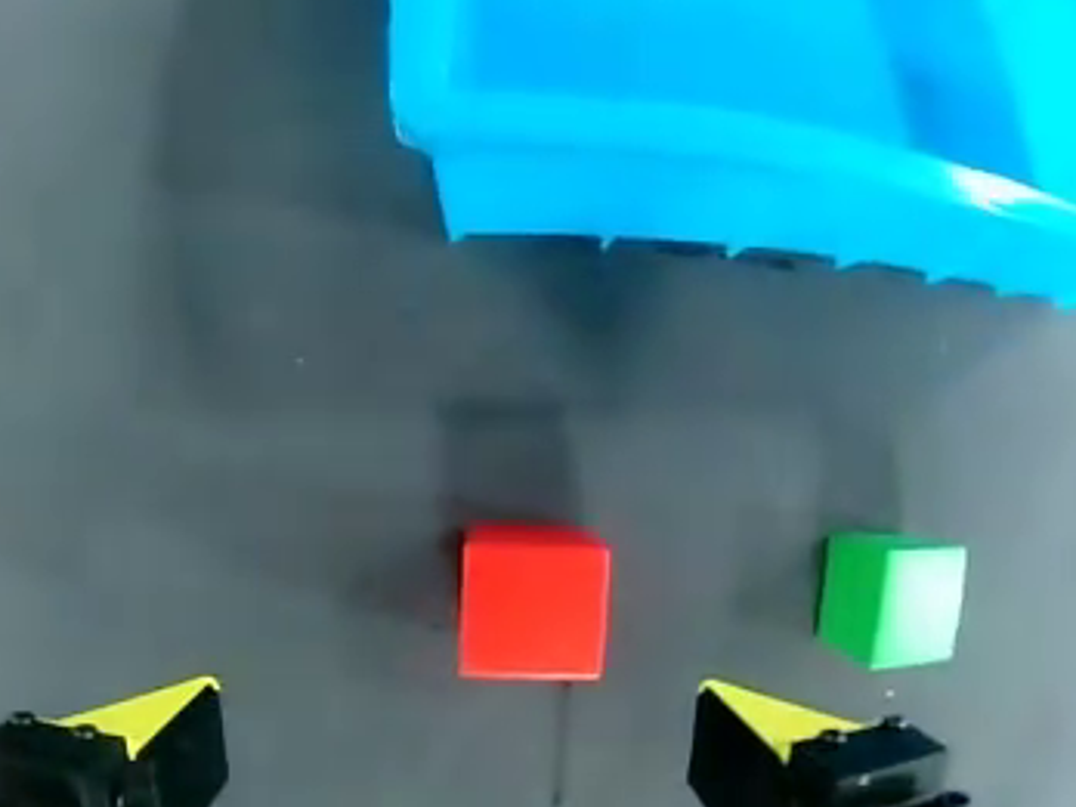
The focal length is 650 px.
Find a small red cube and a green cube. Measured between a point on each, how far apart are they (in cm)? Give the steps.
Small red cube: at (533, 579), depth ~ 12.8 cm
Green cube: at (892, 607), depth ~ 12.5 cm
Gap across the image ~ 8.7 cm
Depth gap = 12.8 - 12.5 = 0.3 cm
Straight-line distance = sqrt(gap across the image**2 + depth gap**2) = sqrt(8.7**2 + 0.3**2) = 8.7 cm
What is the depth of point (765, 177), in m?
0.100
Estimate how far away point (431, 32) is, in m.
0.085
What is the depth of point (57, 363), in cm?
16.1
